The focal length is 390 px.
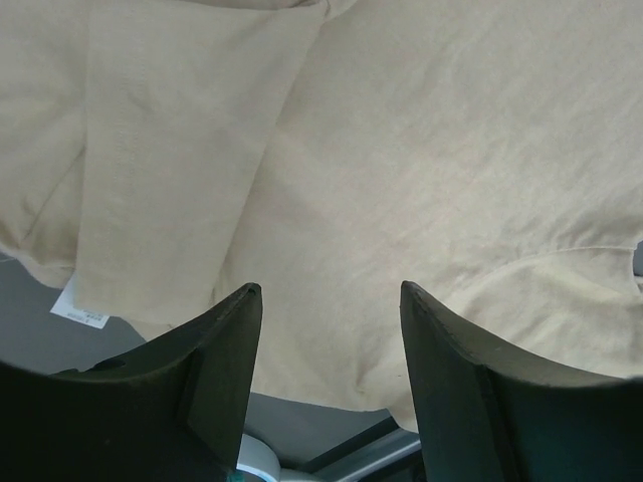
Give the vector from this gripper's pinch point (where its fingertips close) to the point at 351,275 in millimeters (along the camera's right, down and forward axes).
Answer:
(14, 2, 92)

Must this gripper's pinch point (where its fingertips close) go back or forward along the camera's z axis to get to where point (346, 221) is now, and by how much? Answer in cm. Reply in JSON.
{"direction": "forward", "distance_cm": 7.3}

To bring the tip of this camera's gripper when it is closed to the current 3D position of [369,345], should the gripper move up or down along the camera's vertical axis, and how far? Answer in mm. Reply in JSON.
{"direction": "down", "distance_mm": 53}

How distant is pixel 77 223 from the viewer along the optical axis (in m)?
0.222

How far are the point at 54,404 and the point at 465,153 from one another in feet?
0.640

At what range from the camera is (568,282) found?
0.238 metres

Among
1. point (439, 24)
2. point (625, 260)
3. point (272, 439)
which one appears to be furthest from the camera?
point (272, 439)

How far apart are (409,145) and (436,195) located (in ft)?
0.107

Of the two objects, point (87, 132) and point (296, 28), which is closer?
point (296, 28)

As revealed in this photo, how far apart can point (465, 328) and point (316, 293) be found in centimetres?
15.9

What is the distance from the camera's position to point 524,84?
7.10 inches

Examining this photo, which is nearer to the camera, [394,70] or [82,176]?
[394,70]

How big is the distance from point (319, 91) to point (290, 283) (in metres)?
0.117

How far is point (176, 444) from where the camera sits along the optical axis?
0.233 feet

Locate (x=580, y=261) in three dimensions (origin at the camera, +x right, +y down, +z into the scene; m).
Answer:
(0.150, 0.012, 0.230)

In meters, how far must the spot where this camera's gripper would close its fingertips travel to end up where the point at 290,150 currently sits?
0.087

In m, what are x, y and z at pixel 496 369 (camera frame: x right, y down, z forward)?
(0.031, 0.023, 0.070)

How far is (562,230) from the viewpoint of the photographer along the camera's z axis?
0.719ft

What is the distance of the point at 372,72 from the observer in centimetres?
18.0

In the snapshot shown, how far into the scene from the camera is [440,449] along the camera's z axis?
94mm

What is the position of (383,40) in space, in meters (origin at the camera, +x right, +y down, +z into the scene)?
(0.025, -0.089, 0.172)

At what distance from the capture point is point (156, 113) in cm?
19.5

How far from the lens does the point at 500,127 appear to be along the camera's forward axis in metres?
0.191

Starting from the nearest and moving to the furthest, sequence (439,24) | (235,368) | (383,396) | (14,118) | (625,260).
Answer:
1. (235,368)
2. (439,24)
3. (14,118)
4. (625,260)
5. (383,396)

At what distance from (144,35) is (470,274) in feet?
0.701

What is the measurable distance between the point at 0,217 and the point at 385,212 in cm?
20.5
